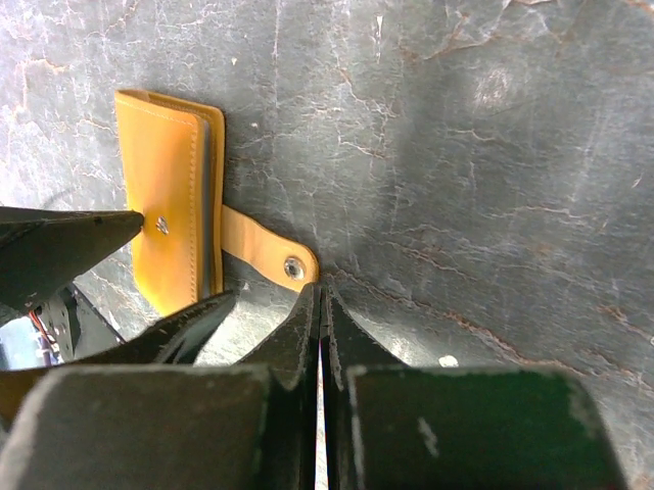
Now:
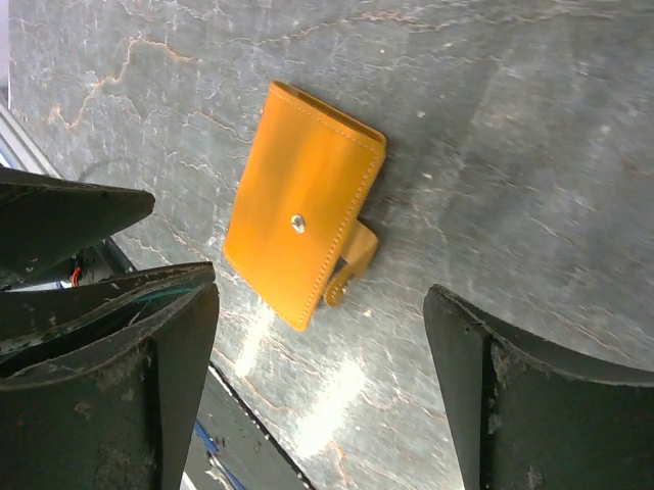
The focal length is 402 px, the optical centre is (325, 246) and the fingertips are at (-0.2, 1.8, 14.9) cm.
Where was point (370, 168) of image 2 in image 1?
[193, 143]
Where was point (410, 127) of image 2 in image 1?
[230, 77]
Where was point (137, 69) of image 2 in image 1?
[33, 92]
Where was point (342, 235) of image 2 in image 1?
[195, 224]
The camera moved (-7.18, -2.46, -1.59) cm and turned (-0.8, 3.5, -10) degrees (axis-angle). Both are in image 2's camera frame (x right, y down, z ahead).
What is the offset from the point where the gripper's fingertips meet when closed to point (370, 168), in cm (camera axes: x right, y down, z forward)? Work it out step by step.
Match in image 1: (193, 143)
Lens distortion: small
With the camera's turn undone = (193, 143) rotated by (0.8, -3.5, 10) degrees = (186, 111)
Disparity in x = 186 - 370 = -184 px
Pixels from centre = 186 - 325 = -139 px
Depth = (focal length × move right - pixels from centre × move ahead) / disparity = (402 × (-7.18) - (-139) × (-1.59)) / (-184) = (-2886.36 - 221.01) / (-184) = -3107.37 / (-184) = 16.9 cm
Right of the camera = (x - centre x) × depth / focal length = (370 - 325) × 16.9 / 402 = 1.9 cm
Down from the camera = (y - centre y) × depth / focal length = (168 - 246) × 16.9 / 402 = -3.3 cm
From the fingertips = (right, down, depth) - fingertips = (1.9, -3.3, 16.9) - (-0.2, 1.8, 14.9) = (2.1, -5.1, 2.0) cm
If I closed now, would that point be between the fingertips? no
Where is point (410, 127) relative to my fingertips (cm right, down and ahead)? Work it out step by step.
Match in image 1: (230, 77)
Lens distortion: small
With the camera's turn undone = (230, 77) rotated by (0.8, -3.5, 10) degrees = (235, 51)
Disparity in x = 235 - 410 = -175 px
Pixels from centre = 235 - 325 = -90 px
Depth = (focal length × move right - pixels from centre × move ahead) / disparity = (402 × (-7.18) - (-90) × (-1.59)) / (-175) = (-2886.36 - 143.1) / (-175) = -3029.46 / (-175) = 17.3 cm
Right of the camera = (x - centre x) × depth / focal length = (410 - 325) × 17.3 / 402 = 3.7 cm
Down from the camera = (y - centre y) × depth / focal length = (127 - 246) × 17.3 / 402 = -5.1 cm
From the fingertips = (right, down, depth) - fingertips = (3.7, -5.1, 17.3) - (-0.2, 1.8, 14.9) = (3.9, -6.9, 2.4) cm
If I closed now, would that point be between the fingertips? no
